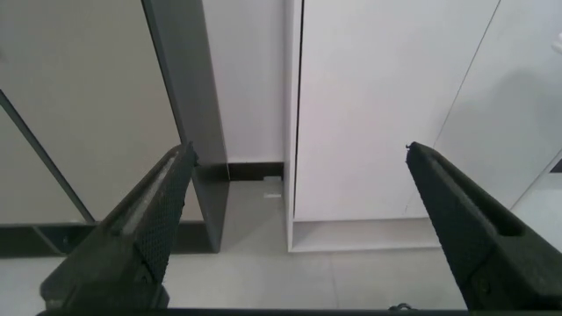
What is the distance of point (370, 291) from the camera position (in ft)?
1.989

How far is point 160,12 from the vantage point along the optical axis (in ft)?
1.164

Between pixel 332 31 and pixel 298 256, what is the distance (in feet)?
1.631

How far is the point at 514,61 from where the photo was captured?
391mm

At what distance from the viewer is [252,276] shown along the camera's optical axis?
636mm

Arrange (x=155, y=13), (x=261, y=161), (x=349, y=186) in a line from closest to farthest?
(x=155, y=13), (x=349, y=186), (x=261, y=161)

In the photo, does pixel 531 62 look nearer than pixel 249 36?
Yes

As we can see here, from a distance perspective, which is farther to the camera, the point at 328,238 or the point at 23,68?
the point at 328,238

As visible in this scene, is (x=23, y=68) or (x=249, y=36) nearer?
(x=23, y=68)

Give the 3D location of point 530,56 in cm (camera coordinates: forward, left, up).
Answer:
(38.7, -34.0, 14.4)

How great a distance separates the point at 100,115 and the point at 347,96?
362 millimetres

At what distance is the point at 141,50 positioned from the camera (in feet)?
1.191

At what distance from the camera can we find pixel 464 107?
0.437 metres

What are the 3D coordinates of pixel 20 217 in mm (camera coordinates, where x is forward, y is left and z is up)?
(558, 510, -108)

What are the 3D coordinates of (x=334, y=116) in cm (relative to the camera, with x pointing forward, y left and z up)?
(43.4, -8.0, 6.9)

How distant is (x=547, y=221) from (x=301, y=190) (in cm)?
46.8

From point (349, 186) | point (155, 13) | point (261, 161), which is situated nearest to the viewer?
point (155, 13)

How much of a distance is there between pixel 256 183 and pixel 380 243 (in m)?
0.378

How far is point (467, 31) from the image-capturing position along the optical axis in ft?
1.186

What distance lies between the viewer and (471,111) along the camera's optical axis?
44.2cm

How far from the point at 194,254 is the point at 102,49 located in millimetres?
480

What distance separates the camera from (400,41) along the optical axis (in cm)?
36.6

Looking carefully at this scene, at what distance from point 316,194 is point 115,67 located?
381 millimetres
